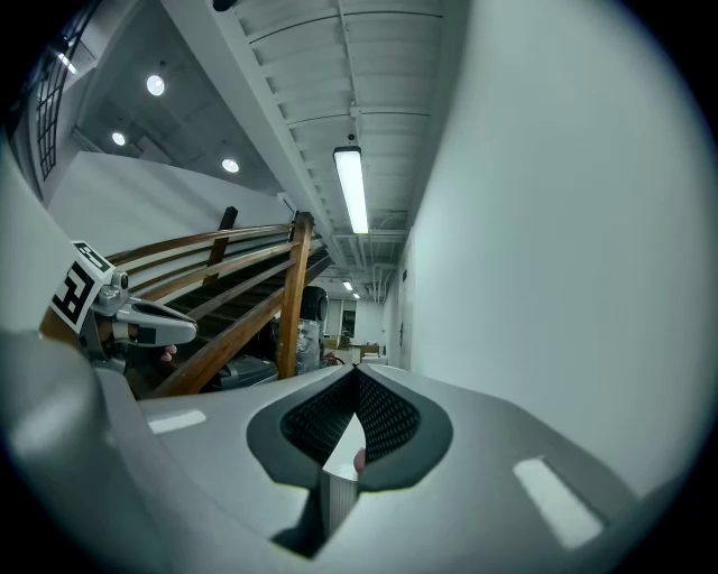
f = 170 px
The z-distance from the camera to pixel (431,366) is ninety-one centimetres.
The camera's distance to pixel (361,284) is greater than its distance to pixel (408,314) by two hundred thirty-one centimetres.
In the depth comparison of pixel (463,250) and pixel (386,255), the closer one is pixel (463,250).
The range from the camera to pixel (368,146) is one hundred twenty centimetres.
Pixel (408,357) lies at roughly one hundred fifty-four centimetres from the camera.
